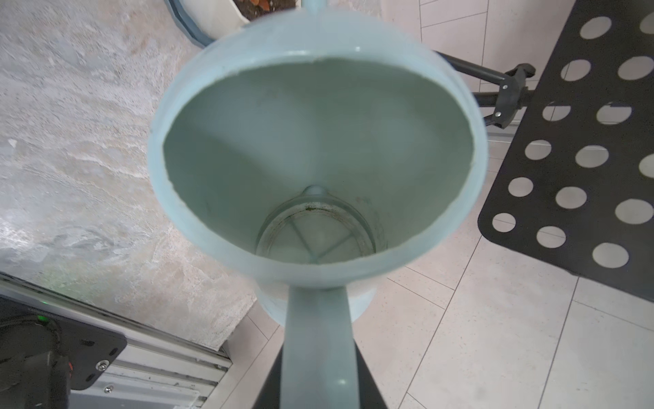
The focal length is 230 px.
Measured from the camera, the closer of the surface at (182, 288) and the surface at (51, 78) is the surface at (51, 78).
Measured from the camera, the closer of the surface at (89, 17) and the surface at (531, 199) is the surface at (89, 17).
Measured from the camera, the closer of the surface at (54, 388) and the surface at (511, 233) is the surface at (54, 388).
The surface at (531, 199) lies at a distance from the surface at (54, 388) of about 515mm.
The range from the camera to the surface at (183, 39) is 283mm.
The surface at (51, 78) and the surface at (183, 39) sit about 135mm from each other.
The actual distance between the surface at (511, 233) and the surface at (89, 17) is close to 507mm.
